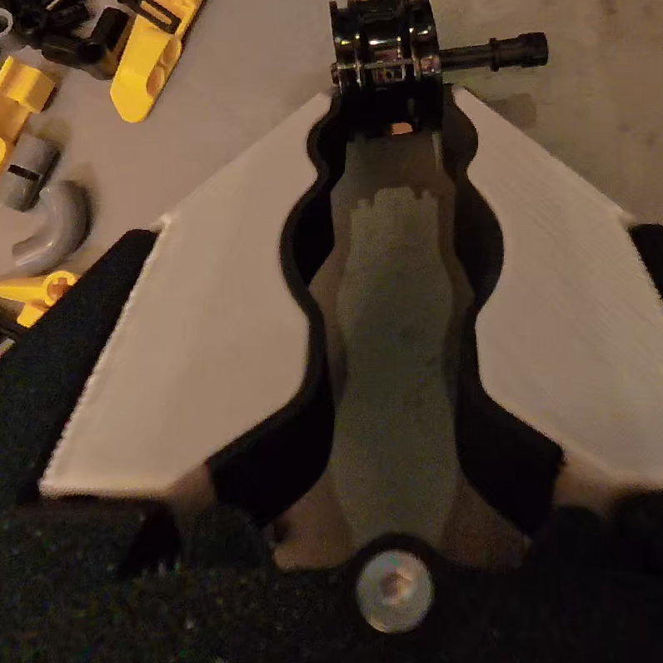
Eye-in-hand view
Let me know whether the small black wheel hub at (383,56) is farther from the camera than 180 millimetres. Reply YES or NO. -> NO
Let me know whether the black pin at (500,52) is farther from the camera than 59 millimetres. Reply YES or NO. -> YES
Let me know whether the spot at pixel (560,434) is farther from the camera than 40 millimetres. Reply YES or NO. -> YES
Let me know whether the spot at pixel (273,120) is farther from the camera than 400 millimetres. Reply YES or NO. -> NO
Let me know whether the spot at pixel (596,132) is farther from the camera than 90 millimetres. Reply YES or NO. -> YES
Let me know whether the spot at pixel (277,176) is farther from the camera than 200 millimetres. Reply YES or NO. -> NO
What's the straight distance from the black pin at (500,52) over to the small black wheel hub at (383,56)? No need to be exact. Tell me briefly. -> Roughly 26 millimetres in a straight line.
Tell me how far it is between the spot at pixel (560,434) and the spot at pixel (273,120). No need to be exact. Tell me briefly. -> 107 millimetres
